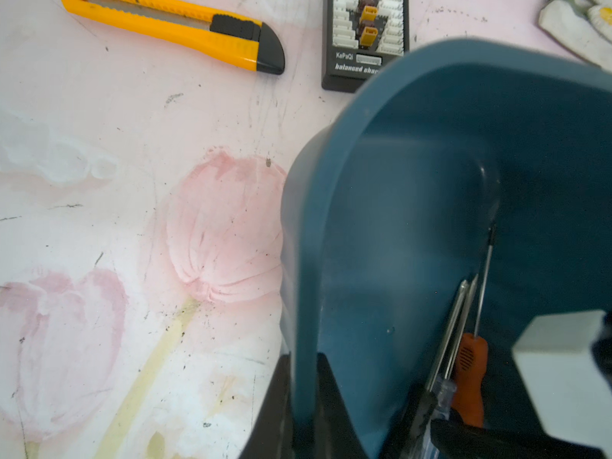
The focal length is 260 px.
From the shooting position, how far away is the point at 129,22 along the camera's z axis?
0.179 meters

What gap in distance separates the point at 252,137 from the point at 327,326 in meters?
0.139

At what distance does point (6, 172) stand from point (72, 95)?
2.59 inches

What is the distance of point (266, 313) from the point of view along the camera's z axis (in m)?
0.189

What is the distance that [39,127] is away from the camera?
0.577 ft

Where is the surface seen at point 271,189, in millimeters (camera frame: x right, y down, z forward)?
(-26, -29, 196)

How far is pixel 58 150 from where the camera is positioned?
0.177 metres

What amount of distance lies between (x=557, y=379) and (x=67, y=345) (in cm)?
25.6

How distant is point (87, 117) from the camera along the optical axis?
18.1 cm

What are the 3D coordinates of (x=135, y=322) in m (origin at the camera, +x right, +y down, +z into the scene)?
(-0.117, 0.060, 0.176)

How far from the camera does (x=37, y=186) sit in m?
0.173

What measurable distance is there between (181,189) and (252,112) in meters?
0.076

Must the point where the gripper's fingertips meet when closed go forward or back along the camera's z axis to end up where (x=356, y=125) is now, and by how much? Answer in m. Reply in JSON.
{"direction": "back", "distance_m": 0.034}

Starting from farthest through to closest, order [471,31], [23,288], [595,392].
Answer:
[471,31] > [23,288] > [595,392]

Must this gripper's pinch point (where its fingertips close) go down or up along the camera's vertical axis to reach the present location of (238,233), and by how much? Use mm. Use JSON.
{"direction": "up", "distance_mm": 46}

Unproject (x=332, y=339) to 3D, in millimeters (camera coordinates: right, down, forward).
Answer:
(16, 62, 158)

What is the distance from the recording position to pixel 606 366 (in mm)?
79

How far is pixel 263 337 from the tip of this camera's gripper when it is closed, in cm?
9.9

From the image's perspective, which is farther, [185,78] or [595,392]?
[185,78]

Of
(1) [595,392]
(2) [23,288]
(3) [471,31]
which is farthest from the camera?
(3) [471,31]

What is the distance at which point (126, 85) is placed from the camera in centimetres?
18.6

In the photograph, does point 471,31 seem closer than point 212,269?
No

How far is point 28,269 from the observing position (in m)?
0.169

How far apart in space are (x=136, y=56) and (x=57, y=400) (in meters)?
0.229

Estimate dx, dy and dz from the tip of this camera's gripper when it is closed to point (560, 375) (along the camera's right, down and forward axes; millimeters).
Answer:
(85, -3, -9)

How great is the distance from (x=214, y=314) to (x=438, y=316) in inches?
6.22

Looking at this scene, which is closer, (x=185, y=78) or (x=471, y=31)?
(x=185, y=78)
